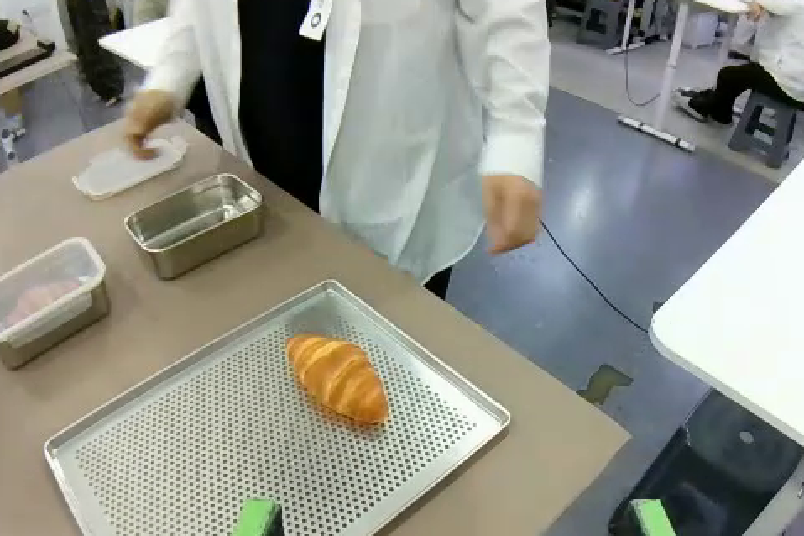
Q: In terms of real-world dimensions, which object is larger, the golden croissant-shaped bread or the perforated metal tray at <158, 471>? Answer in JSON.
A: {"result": "perforated metal tray"}
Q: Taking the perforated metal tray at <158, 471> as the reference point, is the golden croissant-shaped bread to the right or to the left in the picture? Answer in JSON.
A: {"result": "right"}
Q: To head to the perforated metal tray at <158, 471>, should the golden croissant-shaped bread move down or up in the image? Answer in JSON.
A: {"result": "down"}
